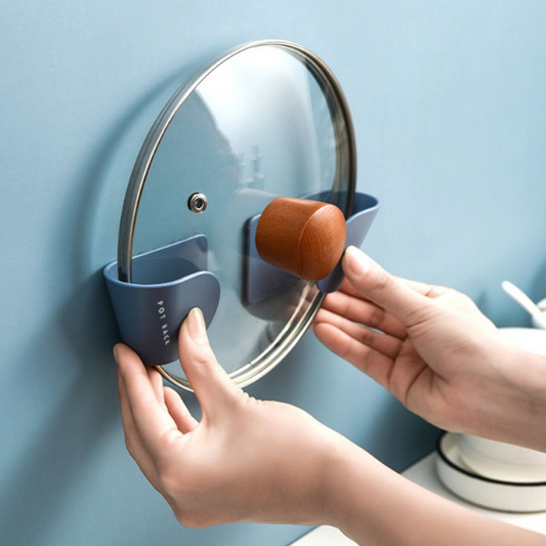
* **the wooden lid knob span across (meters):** 0.04
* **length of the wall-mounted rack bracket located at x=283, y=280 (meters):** 0.09
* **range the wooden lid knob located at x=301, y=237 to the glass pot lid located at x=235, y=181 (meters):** 0.04
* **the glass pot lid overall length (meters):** 0.19
